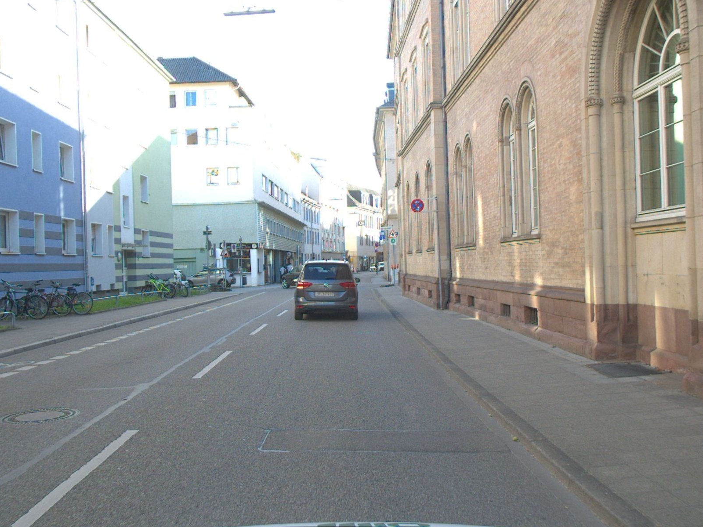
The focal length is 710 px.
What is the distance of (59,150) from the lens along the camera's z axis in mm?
26403

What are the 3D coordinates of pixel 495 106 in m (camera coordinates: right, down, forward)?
(3.15, -3.26, 15.55)

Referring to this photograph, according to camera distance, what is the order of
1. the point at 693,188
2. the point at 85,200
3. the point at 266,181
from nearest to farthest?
the point at 693,188
the point at 85,200
the point at 266,181

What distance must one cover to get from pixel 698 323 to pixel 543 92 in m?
6.06

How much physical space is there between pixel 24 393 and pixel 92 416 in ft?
7.54

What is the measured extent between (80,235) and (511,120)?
763 inches

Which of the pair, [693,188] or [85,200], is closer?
[693,188]

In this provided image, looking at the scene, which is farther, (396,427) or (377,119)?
(377,119)

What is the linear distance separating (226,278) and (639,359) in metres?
39.0

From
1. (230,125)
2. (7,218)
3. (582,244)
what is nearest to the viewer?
(582,244)

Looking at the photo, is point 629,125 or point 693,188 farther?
point 629,125

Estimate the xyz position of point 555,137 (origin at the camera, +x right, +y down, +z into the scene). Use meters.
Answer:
(3.35, -1.98, 11.72)

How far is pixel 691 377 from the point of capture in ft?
24.0

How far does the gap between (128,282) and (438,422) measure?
1202 inches

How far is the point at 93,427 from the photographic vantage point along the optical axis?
6564 millimetres

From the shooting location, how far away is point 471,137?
1817cm

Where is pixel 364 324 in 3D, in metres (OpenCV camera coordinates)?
(0.32, 1.46, 17.80)

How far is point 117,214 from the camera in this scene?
107 ft

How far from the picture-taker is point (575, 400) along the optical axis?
23.8ft

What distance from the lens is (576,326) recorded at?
10.8m

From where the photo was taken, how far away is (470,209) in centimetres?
1918

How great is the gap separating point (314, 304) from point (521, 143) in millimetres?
7259

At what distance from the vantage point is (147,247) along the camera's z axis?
3748 cm
